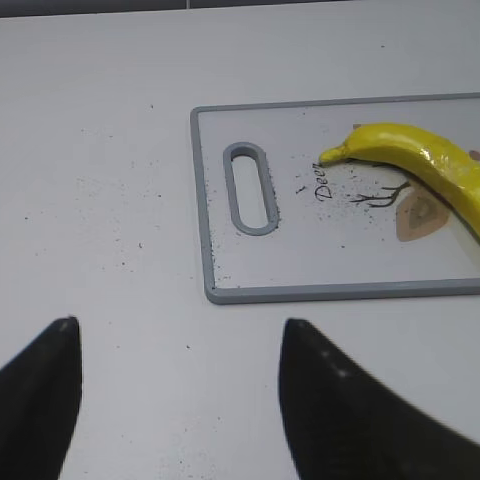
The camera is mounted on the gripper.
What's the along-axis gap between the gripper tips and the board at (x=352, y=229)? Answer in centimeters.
around 27.6 centimeters
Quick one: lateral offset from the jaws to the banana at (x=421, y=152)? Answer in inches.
right by 8.0 inches
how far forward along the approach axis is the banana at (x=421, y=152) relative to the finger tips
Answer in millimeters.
around 308 millimeters
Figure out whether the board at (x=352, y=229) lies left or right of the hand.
right
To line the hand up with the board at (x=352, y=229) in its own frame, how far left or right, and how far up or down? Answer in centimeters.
right by 14.3 centimeters; down by 7.2 centimeters
